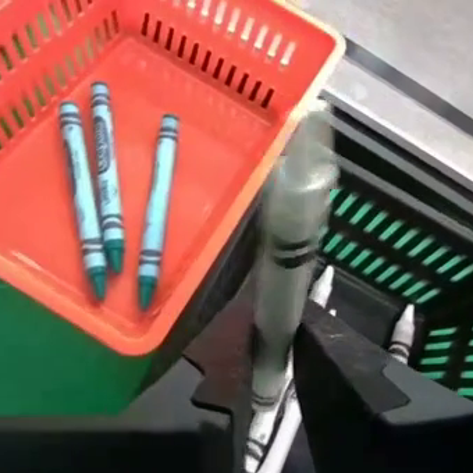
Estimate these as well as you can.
the black bin at (429, 301) left/right of gripper: right
the orange bin at (18, 139) horizontal side vs hand: left
measured depth of the black bin at (429, 301) (inches): 7.9
measured fingertip distance to the grey crayon (inches): 1.4
